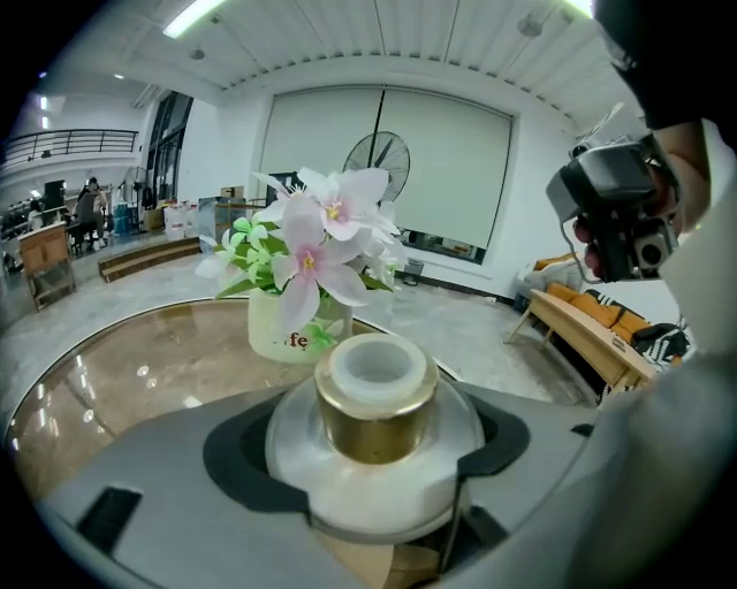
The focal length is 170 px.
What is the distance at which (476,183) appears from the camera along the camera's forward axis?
72.38 inches

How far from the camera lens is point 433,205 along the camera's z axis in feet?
6.703

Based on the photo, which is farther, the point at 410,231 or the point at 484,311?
the point at 410,231

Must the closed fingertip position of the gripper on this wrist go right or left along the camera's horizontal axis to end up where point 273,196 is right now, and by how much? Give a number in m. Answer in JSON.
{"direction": "left", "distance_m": 1.151}

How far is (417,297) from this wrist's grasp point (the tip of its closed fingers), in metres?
1.737

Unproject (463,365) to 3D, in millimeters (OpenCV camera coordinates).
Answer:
(564, 421, 963)

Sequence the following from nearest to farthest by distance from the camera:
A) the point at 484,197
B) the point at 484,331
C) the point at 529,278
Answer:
1. the point at 484,331
2. the point at 529,278
3. the point at 484,197

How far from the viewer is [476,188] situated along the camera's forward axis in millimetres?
1862

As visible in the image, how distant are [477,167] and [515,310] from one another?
195.7cm

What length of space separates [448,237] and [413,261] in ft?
2.075

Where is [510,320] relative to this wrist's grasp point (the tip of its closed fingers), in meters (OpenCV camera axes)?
(1.543, 0.208, 1.534)

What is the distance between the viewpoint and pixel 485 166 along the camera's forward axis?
172.5 cm

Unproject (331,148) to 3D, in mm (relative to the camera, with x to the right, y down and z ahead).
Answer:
(-555, -2026, 1929)

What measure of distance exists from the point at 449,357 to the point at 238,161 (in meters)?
3.724

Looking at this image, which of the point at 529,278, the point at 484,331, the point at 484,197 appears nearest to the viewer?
the point at 484,331

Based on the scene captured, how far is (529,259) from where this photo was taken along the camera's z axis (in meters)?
1.892

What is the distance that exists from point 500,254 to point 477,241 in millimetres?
358

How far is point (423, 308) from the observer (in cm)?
156.0

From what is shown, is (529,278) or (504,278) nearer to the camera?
(529,278)

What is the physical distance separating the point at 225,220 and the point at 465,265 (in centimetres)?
311.1

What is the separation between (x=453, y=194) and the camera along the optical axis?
1952 mm

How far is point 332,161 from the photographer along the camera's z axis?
199.5 cm

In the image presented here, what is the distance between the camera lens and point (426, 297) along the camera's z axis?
1.825 metres

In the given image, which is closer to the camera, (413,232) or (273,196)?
(273,196)

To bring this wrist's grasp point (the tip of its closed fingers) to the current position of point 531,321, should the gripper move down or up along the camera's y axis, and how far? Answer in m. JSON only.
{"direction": "down", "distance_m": 0.248}

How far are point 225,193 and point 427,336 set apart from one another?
11.302 feet

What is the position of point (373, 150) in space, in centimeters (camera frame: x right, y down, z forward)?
(1.7, -132.9, 130.1)
